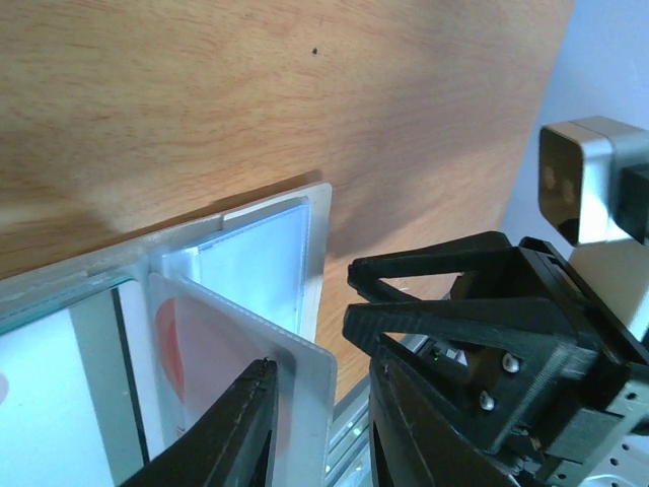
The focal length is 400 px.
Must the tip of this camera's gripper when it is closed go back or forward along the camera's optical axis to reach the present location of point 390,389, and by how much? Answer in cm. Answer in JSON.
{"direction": "back", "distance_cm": 1.9}

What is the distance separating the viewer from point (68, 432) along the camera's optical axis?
0.347 ft

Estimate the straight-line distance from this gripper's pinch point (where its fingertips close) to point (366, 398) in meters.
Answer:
0.270

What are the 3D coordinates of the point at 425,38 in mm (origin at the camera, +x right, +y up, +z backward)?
(55, 106, -207)

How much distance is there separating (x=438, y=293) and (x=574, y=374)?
296 millimetres

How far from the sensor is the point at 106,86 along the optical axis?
91mm

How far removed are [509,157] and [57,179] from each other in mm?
505

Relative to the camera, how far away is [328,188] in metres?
0.173

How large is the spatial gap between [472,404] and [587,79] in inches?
21.44

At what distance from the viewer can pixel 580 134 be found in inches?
5.47

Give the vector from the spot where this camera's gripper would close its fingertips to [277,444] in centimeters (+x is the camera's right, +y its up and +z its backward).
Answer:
(-1.2, -2.1, -1.0)

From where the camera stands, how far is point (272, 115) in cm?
13.7

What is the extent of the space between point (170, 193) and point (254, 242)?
0.037 m

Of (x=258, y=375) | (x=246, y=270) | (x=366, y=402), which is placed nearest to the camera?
(x=258, y=375)

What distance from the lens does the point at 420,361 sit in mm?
166

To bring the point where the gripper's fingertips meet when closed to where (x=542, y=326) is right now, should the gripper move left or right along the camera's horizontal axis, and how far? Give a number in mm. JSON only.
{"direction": "right", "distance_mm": 74}

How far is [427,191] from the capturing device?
0.950 feet

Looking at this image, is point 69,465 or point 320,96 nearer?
point 69,465

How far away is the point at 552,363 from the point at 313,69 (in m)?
0.133

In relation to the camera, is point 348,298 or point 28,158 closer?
point 28,158

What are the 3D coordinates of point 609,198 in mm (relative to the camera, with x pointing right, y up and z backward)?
(98, 14, -133)

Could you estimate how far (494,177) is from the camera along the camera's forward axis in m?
0.457

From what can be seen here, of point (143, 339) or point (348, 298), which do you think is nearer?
point (143, 339)

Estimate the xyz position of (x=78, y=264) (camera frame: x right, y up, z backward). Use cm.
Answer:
(-6.0, -0.6, -9.8)

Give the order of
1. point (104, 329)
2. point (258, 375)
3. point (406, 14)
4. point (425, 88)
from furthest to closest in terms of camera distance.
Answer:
point (425, 88), point (406, 14), point (104, 329), point (258, 375)

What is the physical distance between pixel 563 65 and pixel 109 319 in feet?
2.062

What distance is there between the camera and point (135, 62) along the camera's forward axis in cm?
9.5
